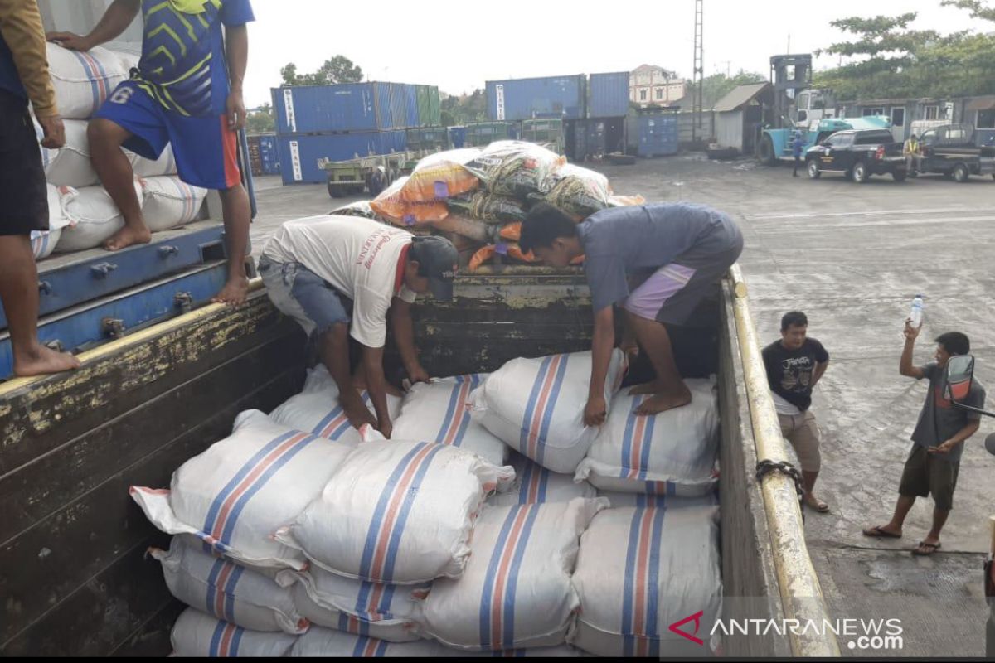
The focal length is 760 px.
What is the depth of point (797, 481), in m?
1.574
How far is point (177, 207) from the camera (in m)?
3.162
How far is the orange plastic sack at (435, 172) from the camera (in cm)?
358.0
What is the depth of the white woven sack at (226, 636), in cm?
232.8
